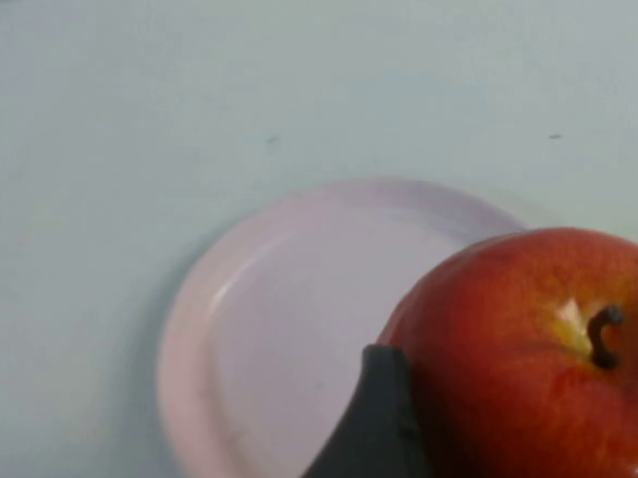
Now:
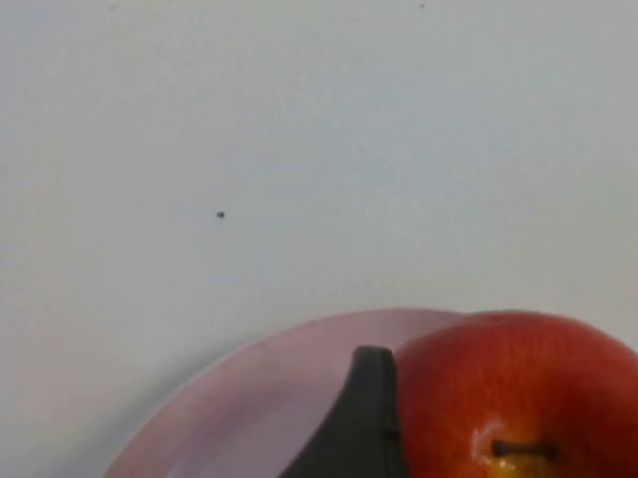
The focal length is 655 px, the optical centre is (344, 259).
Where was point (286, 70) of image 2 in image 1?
[326, 56]
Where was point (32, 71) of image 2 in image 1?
[152, 54]
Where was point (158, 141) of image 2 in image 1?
[237, 98]
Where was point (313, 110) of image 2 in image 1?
[342, 80]
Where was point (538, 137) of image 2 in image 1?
[489, 98]
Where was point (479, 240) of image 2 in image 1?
[443, 157]
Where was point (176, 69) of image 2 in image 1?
[251, 54]
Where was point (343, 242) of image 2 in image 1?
[355, 158]
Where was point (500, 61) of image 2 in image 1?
[470, 52]
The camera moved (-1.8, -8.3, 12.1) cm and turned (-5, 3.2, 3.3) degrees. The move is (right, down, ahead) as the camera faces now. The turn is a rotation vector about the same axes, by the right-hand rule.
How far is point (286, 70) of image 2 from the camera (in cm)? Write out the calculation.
Same point in image 1: (326, 56)
Lens distortion: small
Corrected for the turn = (326, 56) rotated by (5, -3.2, -3.3) degrees = (274, -7)
Disparity in y = -7 - 70 = -77 px
Pixels from centre = -7 - 259 = -266 px
Depth = (focal length * move down - pixels from centre * move ahead) / disparity = (655 * (-8.3) - (-266) * 12.1) / (-77) = (-5436.5 - (-3218.6)) / (-77) = -2217.9 / (-77) = 28.8 cm
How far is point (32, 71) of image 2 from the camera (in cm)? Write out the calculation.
Same point in image 1: (152, 54)
Lens distortion: small
Corrected for the turn = (152, 54) rotated by (5, -3.2, -3.3) degrees = (91, -2)
Disparity in y = -2 - 71 = -73 px
Pixels from centre = -2 - 259 = -261 px
Depth = (focal length * move down - pixels from centre * move ahead) / disparity = (655 * (-8.3) - (-261) * 12.1) / (-73) = (-5436.5 - (-3158.1)) / (-73) = -2278.4 / (-73) = 31.2 cm
